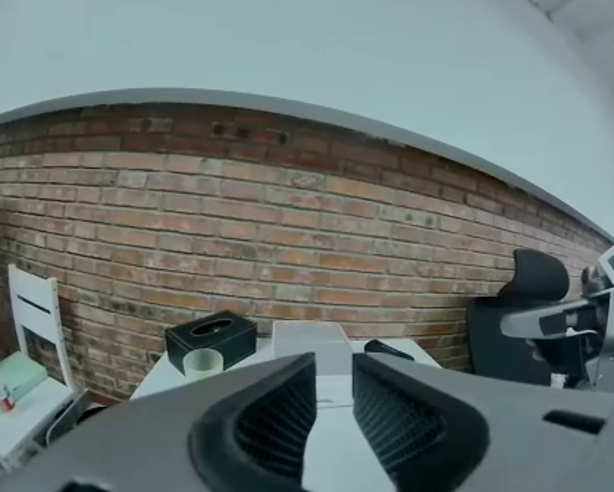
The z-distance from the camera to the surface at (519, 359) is 50.3cm.
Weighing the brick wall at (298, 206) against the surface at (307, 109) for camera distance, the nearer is the surface at (307, 109).
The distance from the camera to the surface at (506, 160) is 55.1cm.
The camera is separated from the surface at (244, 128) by 59.4cm.
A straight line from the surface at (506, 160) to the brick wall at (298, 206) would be 71.8cm long.
